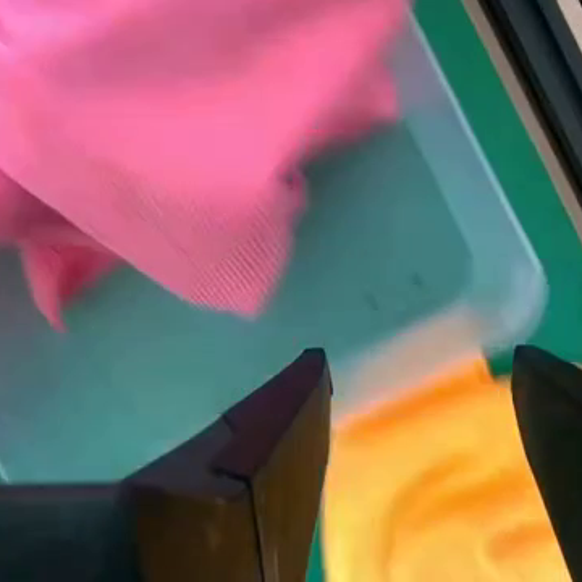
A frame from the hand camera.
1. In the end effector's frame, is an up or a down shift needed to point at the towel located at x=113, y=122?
up
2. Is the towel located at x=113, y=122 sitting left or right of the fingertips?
left
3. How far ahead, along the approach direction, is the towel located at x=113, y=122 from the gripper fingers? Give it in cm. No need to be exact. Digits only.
4
